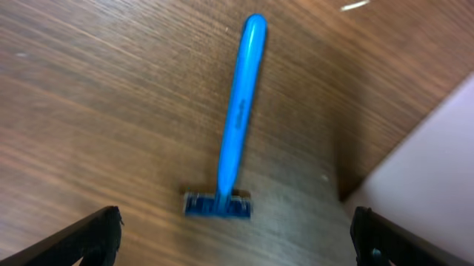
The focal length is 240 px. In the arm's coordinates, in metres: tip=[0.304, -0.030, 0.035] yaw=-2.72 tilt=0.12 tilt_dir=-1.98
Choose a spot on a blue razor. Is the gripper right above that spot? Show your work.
Blue razor: at (236, 126)
Spot straight below the gripper: (229, 172)
Error right in the image ≈ 0.003 m
Error up in the image ≈ 0.026 m
Image right, in the arm's axes = (cos(yaw), sin(yaw)) = (cos(-2.72), sin(-2.72)) = (-0.912, -0.409)
Image up, in the arm's axes = (-sin(yaw), cos(yaw)) = (0.409, -0.912)
Move = error right * image right + error up * image up = 0.003 * (-0.912, -0.409) + 0.026 * (0.409, -0.912) = (0.008, -0.025) m
New position = tip + move = (0.304, -0.030) + (0.008, -0.025) = (0.312, -0.055) m
Distance to move = sqrt(0.008^2 + (-0.025)^2) = 0.026 m
Lined up (within 0.02 m)? 0.026 >= 0.02, so no
